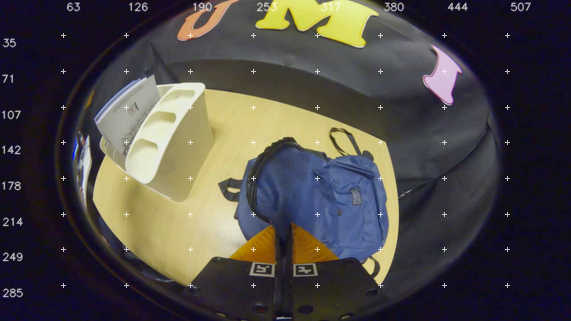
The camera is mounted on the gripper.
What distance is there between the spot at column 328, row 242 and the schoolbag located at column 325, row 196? 119 mm
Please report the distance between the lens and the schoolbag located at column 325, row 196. 324 mm
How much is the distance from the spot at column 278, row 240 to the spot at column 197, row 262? 280 mm
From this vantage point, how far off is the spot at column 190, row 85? 222 mm
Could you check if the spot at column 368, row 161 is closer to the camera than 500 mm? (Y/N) Y
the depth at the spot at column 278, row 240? 110 mm
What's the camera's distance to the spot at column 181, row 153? 228 mm
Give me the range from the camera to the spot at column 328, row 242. 269 mm
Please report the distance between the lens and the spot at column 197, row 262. 229 mm
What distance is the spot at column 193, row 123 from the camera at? 235 mm
